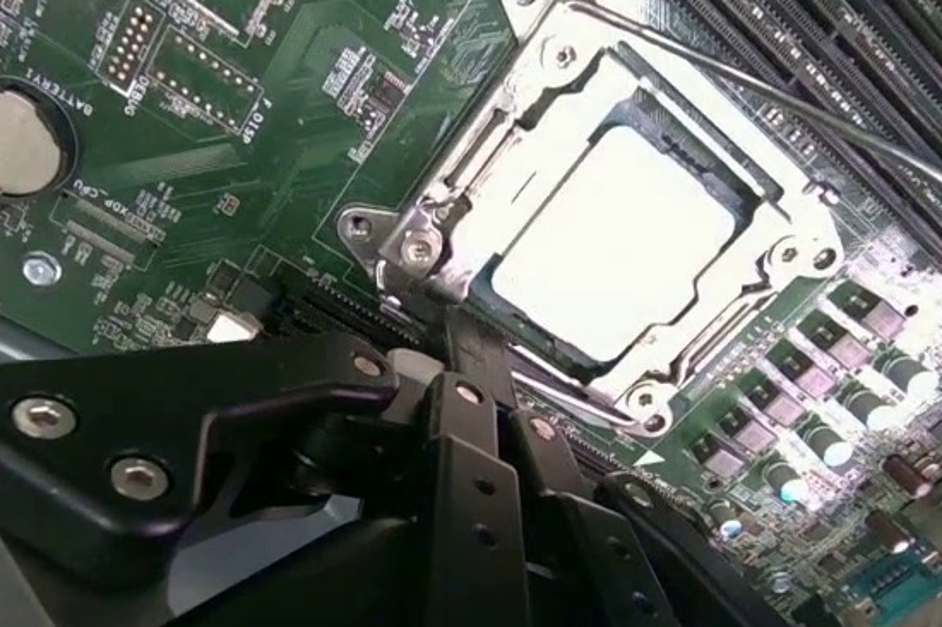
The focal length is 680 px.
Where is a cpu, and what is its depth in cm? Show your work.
Location: (631, 242)
Edges: (551, 333), (685, 170)
Size in pixels = √((685 − 551)² + (333 − 170)²) = 211 px
Actual size ≈ 4.4 cm
Depth = focal length × actual size ÷ size in pixels = 680 × 4.4 ÷ 211 = 14.2 cm
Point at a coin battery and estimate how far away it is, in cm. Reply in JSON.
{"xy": [2, 139], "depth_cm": 12.9}
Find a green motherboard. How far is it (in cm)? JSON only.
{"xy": [292, 79], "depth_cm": 13.3}
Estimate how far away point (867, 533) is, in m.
0.21
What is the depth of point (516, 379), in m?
0.17
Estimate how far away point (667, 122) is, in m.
0.14
